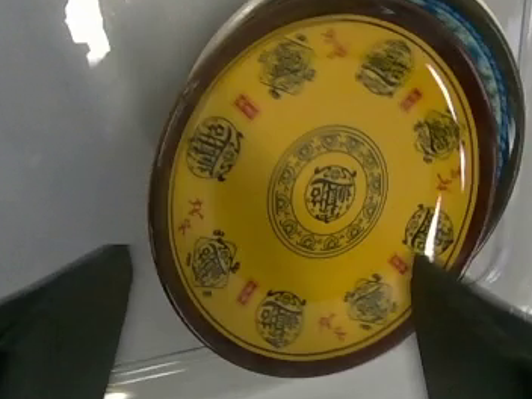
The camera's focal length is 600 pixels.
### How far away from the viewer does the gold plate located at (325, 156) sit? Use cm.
21.9 cm

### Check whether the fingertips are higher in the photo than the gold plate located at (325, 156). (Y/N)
N

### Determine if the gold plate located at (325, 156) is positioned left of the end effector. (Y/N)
N

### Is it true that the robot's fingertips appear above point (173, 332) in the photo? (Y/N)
Y

